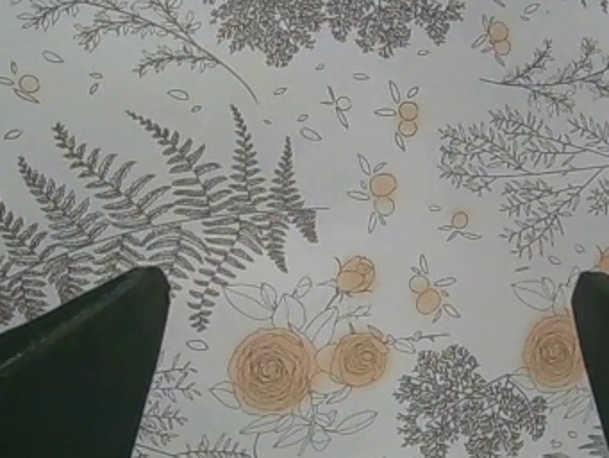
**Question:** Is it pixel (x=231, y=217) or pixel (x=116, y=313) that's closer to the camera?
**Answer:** pixel (x=116, y=313)

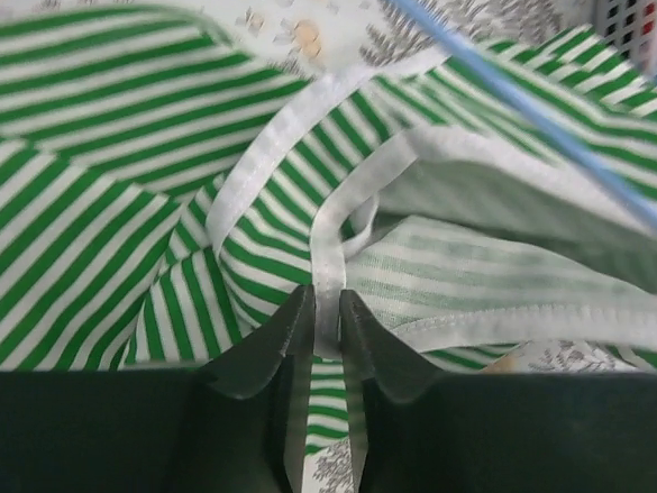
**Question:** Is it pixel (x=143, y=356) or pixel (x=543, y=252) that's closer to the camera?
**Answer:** pixel (x=543, y=252)

